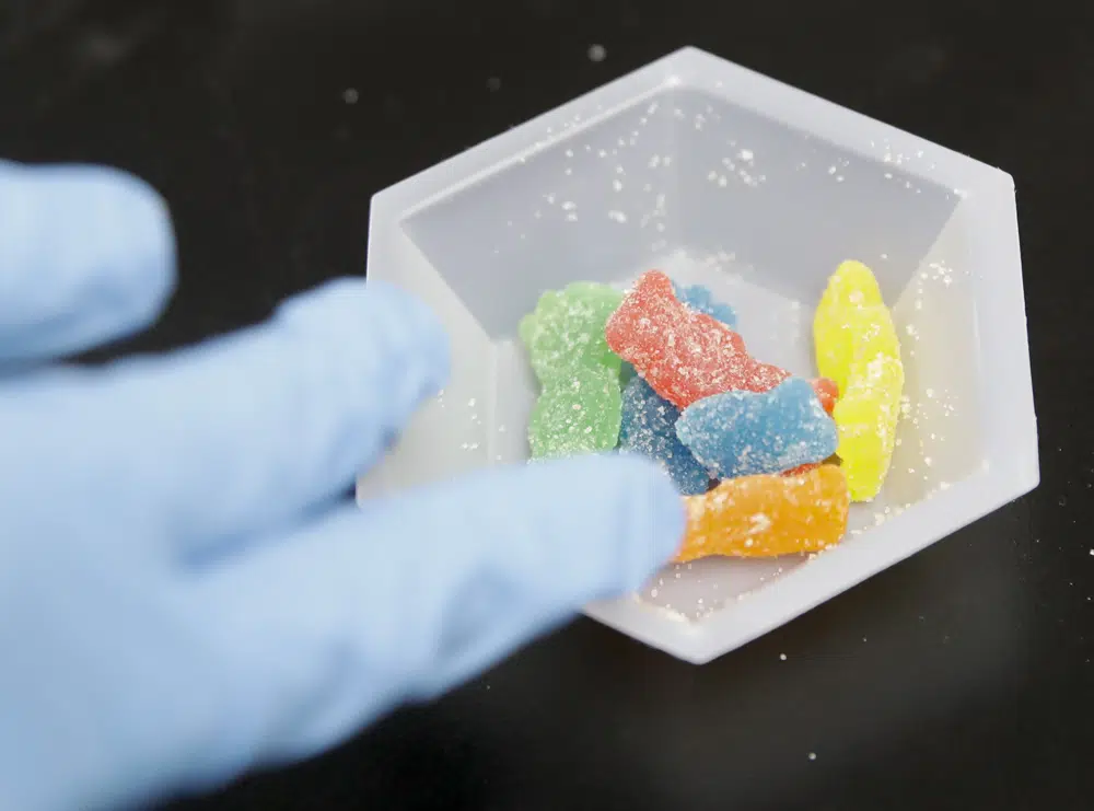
How far away from the viewer does the blue gummy bear located at (758, 430) sit? Round it.
Answer: 0.18 metres
Camera distance of the white plastic dish located at (768, 262)? Round it.
Answer: 0.21 metres
The orange gummy candy located at (768, 517) — depth? Round it.
Answer: 0.17 metres
Looking at this photo, what's the depth of the red gummy bear located at (687, 347)? Round it.
Answer: 0.18 metres
